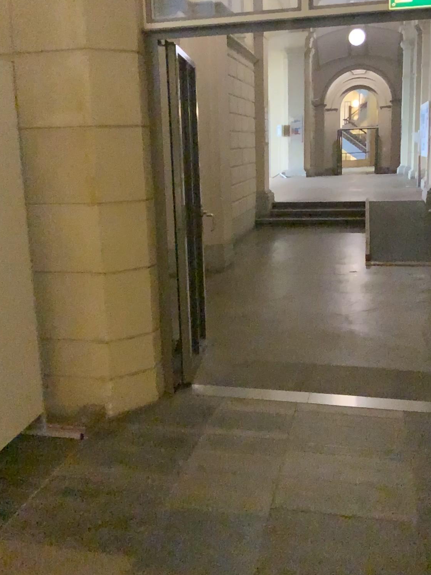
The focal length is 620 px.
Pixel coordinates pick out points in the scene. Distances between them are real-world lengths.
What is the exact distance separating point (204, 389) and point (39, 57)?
7.10ft

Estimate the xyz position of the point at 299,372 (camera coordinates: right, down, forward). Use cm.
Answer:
(56, 56, 412)

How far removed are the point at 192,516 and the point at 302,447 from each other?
0.77 m

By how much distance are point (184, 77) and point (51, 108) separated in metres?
1.00

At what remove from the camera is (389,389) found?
3.79m

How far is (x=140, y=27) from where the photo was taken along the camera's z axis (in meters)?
3.35

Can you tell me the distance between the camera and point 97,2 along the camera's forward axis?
10.2ft

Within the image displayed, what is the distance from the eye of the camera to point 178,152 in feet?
12.8

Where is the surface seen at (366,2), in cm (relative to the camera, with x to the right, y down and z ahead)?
(78, -147, 312)

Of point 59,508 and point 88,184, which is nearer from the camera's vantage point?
point 59,508

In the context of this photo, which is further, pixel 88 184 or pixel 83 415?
pixel 83 415

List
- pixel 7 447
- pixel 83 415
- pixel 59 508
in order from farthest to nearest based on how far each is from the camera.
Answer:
pixel 83 415, pixel 7 447, pixel 59 508

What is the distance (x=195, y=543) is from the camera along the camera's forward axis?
2.44 meters

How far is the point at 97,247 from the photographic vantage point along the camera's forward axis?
11.2 feet

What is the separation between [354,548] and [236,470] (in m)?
0.72

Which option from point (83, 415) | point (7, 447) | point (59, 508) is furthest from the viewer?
point (83, 415)

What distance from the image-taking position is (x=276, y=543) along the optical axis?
243 centimetres

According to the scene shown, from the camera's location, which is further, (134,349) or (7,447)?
(134,349)

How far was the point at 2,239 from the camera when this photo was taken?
285 centimetres

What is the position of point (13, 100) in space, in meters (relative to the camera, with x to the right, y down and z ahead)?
(-1.06, -0.98, 3.19)

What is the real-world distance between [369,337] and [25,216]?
272 centimetres

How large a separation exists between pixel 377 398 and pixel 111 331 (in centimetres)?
160

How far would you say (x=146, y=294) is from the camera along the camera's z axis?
143 inches
